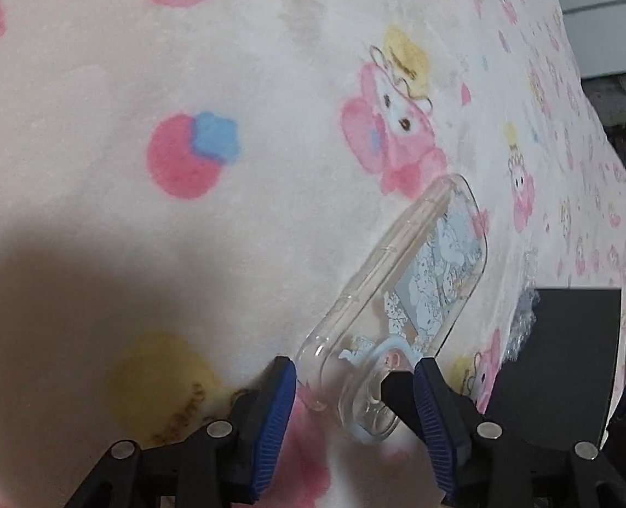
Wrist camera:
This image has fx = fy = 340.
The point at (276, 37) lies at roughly eleven centimetres from the camera.
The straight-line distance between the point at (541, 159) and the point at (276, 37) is thirty-six centimetres.
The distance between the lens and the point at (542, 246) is thirty-two centimetres.
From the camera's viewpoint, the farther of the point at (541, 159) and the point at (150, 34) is the point at (541, 159).
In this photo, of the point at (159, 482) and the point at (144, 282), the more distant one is the point at (144, 282).
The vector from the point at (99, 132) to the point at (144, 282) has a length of five centimetres.
